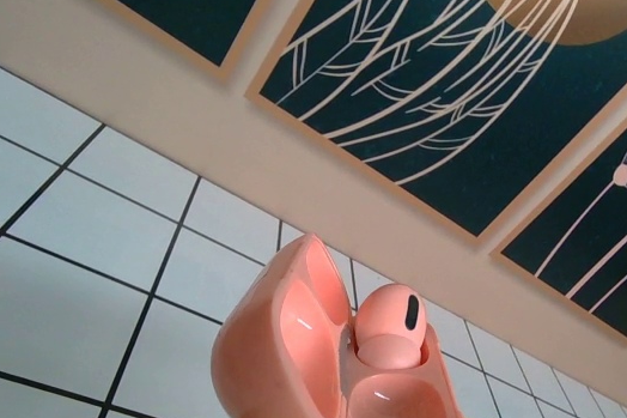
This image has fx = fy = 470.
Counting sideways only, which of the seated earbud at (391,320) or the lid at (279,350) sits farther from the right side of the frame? the lid
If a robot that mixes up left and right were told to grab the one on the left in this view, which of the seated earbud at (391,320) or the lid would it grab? the seated earbud
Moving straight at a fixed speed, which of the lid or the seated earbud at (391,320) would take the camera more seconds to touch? the seated earbud
